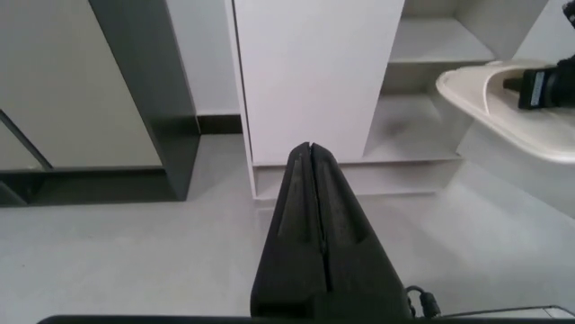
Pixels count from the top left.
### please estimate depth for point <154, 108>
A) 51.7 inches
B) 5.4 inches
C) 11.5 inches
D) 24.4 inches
D

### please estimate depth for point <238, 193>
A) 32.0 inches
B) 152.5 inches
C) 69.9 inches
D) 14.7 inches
A

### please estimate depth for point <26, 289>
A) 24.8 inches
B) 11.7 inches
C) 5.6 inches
A

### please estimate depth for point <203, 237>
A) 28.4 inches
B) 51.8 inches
A

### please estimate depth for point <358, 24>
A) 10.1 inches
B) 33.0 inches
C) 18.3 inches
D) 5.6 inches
C

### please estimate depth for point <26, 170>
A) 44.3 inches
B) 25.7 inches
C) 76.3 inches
B

